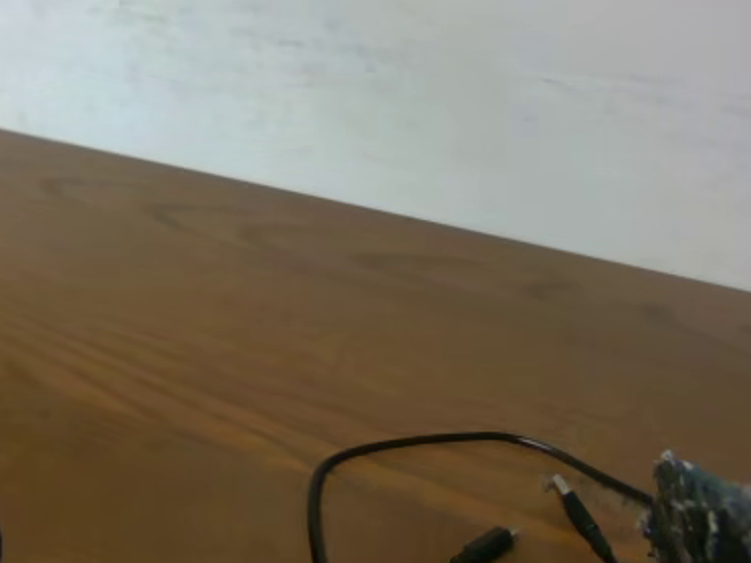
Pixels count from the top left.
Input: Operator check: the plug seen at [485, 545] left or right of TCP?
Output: Right!
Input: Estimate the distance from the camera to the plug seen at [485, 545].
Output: 30.2 centimeters, roughly.
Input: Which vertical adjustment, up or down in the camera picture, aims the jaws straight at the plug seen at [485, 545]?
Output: The answer is down.
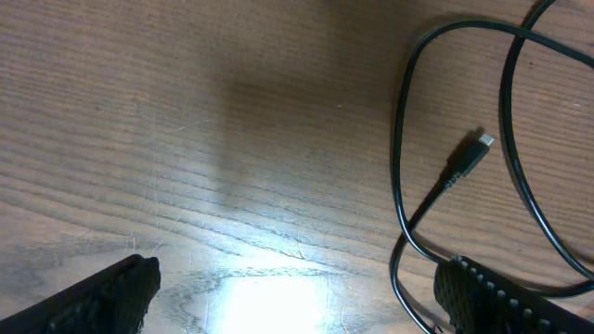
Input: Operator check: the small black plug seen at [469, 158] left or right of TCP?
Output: Right!
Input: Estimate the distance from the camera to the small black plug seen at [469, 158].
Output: 17.1 centimeters, roughly.
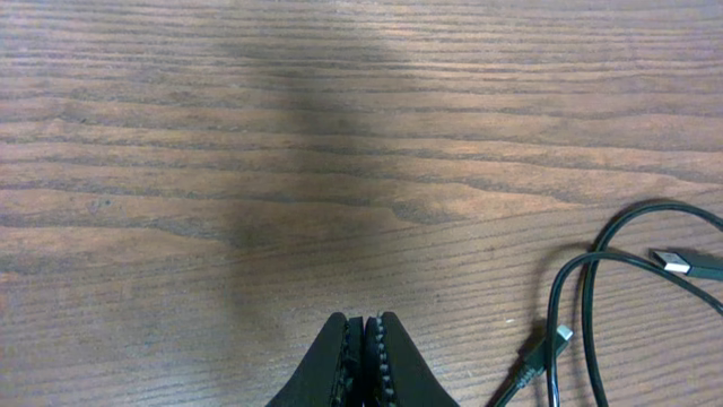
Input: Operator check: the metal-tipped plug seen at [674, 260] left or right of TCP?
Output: Right!
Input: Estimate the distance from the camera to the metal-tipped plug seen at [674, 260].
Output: 19.9 centimeters, roughly.
